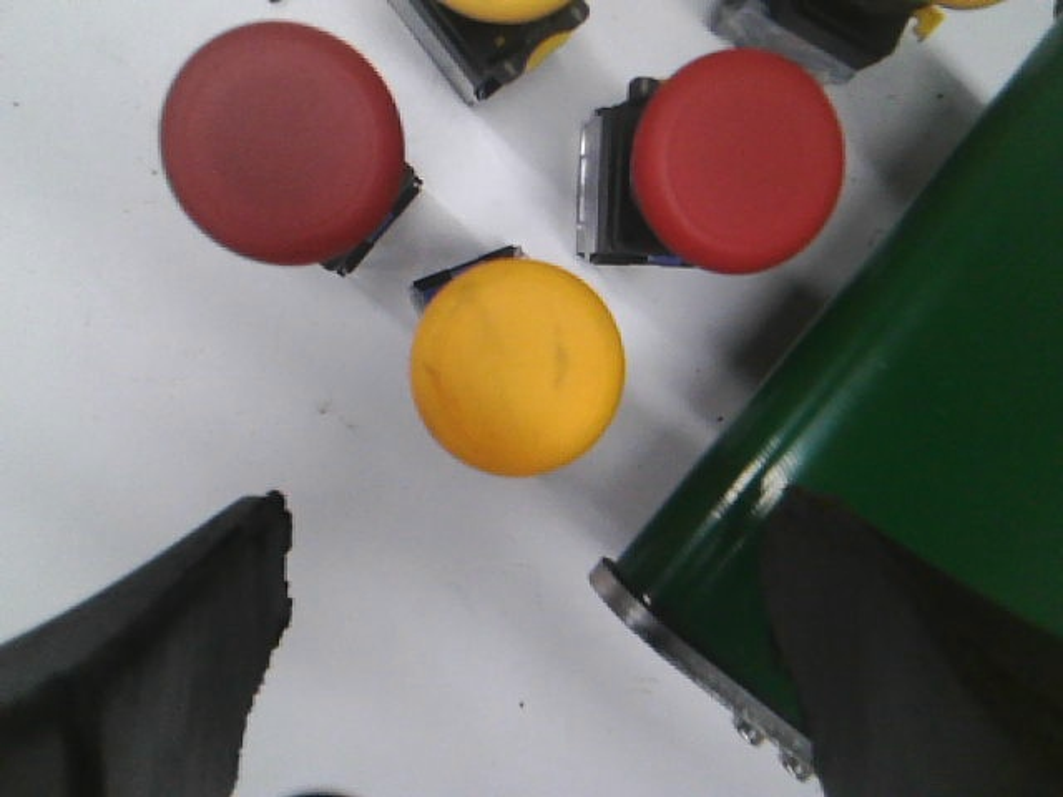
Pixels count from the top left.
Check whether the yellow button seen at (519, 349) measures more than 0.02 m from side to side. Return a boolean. True
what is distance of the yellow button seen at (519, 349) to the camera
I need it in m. Roughly 0.140 m.
